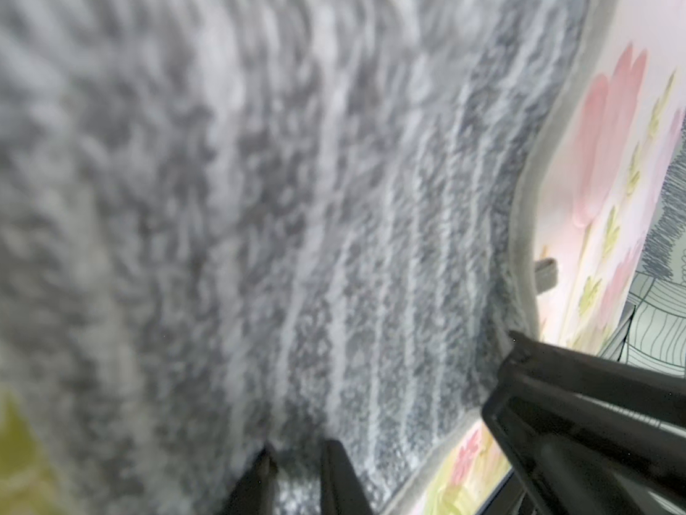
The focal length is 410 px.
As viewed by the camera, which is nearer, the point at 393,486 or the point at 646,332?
the point at 393,486

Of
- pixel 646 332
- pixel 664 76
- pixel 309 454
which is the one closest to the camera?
pixel 309 454

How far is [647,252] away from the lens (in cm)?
53.4

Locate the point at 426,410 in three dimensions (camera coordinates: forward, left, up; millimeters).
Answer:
(132, -25, -43)

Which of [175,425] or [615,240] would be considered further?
[615,240]

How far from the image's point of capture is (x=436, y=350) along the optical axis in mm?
123

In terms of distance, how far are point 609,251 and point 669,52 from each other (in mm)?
133

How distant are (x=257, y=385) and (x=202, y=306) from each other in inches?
0.91

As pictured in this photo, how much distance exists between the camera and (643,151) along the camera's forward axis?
32.8 centimetres

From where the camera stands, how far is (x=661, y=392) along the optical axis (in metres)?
0.12

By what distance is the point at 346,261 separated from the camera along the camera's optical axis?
87 millimetres

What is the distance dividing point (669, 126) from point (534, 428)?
35.6 centimetres

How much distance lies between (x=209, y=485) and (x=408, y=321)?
0.190ft

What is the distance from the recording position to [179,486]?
7.2 centimetres

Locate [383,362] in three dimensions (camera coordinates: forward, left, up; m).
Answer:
(0.108, -0.010, -0.025)

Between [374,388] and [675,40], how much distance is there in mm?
328

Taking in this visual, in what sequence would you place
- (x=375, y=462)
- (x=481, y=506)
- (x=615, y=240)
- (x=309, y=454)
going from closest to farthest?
1. (x=309, y=454)
2. (x=375, y=462)
3. (x=481, y=506)
4. (x=615, y=240)

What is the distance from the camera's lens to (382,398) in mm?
113

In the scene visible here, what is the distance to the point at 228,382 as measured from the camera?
7.3 cm

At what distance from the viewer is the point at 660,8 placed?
9.61 inches

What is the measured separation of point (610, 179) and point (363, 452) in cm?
24.8

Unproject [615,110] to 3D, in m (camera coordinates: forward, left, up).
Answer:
(0.239, -0.147, 0.076)
